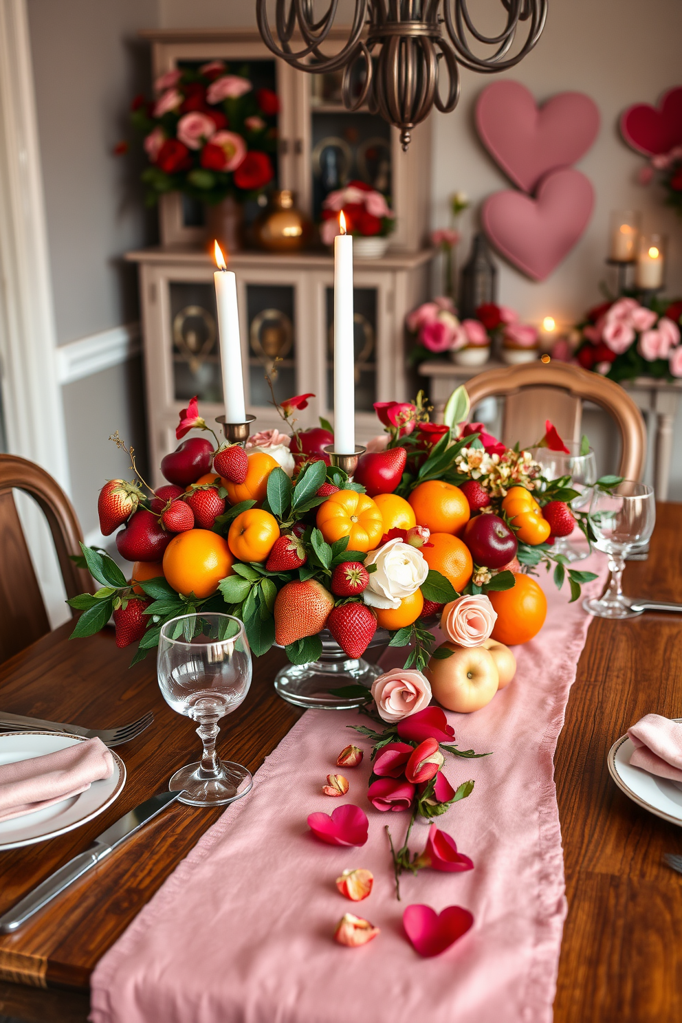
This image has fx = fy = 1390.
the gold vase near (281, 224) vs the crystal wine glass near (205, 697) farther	gold vase
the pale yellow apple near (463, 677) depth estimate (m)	1.42
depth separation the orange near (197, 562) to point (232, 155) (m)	1.84
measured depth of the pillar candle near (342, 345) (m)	1.39
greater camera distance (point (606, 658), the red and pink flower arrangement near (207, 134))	red and pink flower arrangement near (207, 134)
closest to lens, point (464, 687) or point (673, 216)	point (464, 687)
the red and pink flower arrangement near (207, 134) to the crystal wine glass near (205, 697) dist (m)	2.19
